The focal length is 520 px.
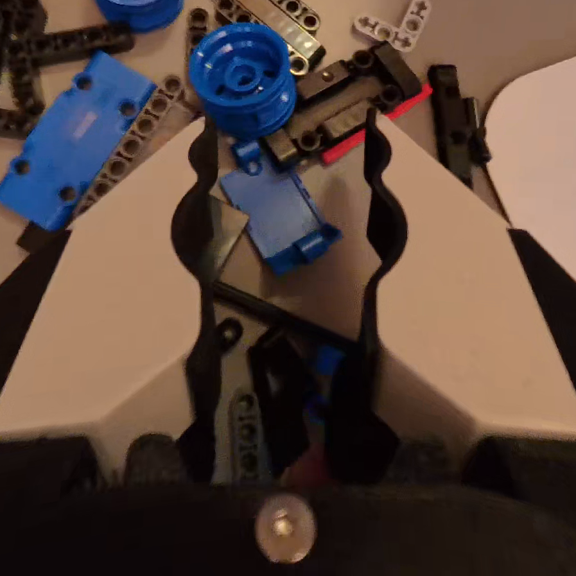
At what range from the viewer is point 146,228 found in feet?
0.30

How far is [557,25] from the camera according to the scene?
7.04 inches

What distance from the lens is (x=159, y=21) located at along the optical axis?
157 mm

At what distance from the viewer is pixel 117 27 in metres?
0.15

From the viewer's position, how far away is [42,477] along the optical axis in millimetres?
63

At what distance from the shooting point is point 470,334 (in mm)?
77

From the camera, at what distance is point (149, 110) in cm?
15.8

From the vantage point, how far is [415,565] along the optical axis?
5.4 cm

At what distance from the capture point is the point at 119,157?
156 millimetres
